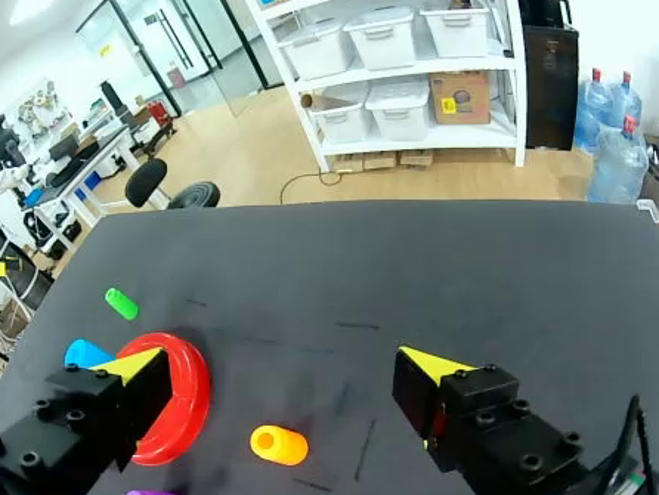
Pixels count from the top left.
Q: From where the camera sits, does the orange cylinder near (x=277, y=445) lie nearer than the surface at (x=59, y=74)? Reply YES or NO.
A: YES
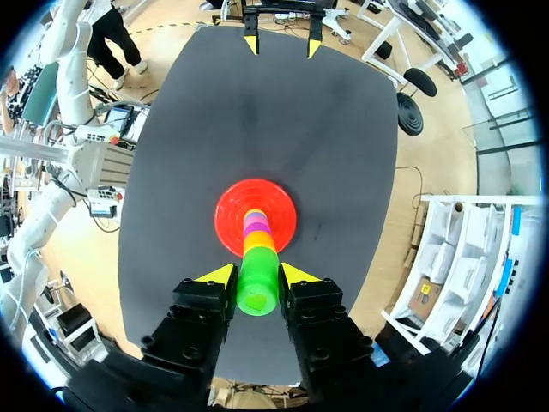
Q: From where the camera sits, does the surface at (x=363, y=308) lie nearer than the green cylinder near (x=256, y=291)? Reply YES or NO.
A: NO
